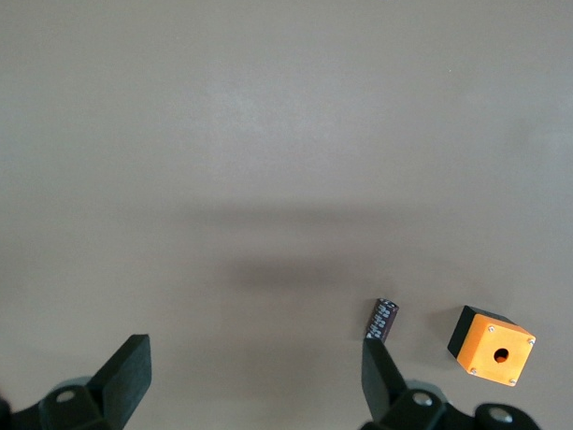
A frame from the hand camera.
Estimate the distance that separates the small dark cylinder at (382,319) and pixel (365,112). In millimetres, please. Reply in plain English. About 293 mm, straight-line.
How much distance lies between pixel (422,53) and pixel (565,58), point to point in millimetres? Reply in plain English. Best guess: 193 mm.
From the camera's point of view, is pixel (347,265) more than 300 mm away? yes
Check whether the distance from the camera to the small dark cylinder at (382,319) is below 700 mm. yes
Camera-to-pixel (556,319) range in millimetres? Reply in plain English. Close to 548 mm.
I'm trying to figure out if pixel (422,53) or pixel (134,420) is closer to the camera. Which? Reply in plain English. Pixel (422,53) is in front.
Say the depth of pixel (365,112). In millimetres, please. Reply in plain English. Depth: 496 mm.
